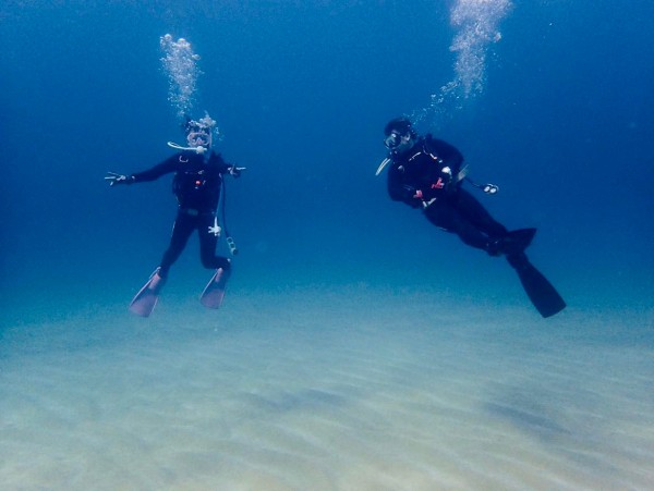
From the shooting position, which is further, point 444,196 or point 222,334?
point 222,334

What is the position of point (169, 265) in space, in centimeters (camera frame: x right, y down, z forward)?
(-264, 33, 748)

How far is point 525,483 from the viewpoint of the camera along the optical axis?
10.9ft

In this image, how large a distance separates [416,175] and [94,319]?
10885mm

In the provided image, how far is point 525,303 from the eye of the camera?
44.0 ft

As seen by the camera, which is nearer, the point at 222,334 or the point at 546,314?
the point at 546,314

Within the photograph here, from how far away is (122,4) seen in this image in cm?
3981

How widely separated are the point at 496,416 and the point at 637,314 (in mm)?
8327

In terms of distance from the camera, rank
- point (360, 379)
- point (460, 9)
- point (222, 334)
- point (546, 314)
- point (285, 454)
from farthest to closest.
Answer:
1. point (460, 9)
2. point (222, 334)
3. point (360, 379)
4. point (546, 314)
5. point (285, 454)

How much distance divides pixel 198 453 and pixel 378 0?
4972 centimetres

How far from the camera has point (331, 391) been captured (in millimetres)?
5715

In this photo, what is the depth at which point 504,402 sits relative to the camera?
5.11 metres

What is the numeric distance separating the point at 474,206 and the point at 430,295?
31.3 ft

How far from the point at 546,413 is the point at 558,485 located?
160cm

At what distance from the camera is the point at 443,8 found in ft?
159

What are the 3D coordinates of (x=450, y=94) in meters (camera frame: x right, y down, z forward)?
(3.44, -4.22, 12.43)

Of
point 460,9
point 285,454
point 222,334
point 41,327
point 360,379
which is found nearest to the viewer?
point 285,454

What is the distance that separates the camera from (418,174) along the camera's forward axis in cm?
606

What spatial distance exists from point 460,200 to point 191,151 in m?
4.19

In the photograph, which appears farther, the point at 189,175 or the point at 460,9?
the point at 460,9

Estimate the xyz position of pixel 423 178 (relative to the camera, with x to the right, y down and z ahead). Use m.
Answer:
(1.29, -0.90, 5.95)

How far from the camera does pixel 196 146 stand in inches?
287

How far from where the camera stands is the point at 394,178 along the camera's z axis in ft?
20.1
